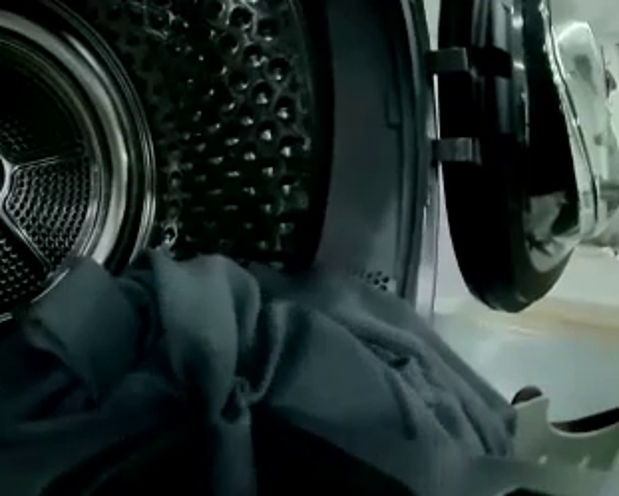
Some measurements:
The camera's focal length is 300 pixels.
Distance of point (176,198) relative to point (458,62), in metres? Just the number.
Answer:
0.421
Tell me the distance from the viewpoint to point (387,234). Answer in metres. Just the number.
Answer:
0.239
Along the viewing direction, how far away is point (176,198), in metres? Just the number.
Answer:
0.460
